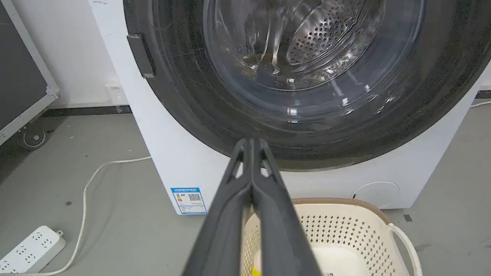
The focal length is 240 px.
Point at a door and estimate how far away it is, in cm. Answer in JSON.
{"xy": [459, 58], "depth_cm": 31.9}
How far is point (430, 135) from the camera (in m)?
0.46
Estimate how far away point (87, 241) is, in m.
0.64
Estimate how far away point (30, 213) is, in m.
0.72
